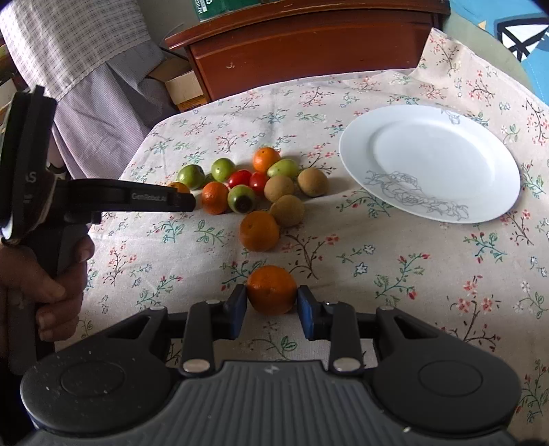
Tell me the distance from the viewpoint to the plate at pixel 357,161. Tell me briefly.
About 234 mm.
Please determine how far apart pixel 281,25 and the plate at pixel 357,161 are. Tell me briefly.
The distance is about 287 mm.
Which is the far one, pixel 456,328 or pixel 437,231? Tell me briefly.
pixel 437,231
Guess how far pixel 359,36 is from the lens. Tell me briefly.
Pixel 359,36 sits about 315 mm away.
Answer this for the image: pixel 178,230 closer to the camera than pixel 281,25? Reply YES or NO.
YES
